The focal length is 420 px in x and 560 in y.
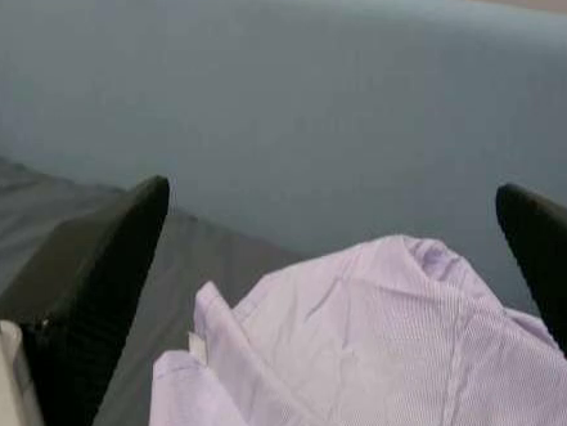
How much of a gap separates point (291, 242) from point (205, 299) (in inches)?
14.39

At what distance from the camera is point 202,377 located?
472mm

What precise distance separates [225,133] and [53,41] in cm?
39.9

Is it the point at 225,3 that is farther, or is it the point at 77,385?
the point at 225,3

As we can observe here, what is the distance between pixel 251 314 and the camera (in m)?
0.55

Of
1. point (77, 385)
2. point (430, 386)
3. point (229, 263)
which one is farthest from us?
point (229, 263)

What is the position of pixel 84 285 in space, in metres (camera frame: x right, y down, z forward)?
(-0.040, 0.011, 0.085)

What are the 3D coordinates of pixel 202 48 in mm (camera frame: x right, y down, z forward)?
(-152, -232, 782)

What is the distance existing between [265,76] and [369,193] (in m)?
0.25

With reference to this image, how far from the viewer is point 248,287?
0.63 m

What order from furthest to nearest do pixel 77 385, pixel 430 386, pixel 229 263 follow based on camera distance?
pixel 229 263 > pixel 430 386 > pixel 77 385

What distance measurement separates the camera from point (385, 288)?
1.674 ft

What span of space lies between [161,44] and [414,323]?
608 mm

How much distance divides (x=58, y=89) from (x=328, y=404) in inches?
30.48

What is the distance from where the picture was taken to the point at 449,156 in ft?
2.31

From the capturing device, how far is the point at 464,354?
44.4cm

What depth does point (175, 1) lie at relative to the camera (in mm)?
777

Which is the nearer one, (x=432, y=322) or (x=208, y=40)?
(x=432, y=322)

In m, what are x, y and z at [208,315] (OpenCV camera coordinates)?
(-0.082, 0.085, 0.465)

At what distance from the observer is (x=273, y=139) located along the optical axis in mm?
783

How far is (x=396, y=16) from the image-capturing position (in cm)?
68.5

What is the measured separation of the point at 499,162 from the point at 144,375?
59.2 cm

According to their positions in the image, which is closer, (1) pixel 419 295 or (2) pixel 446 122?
(1) pixel 419 295
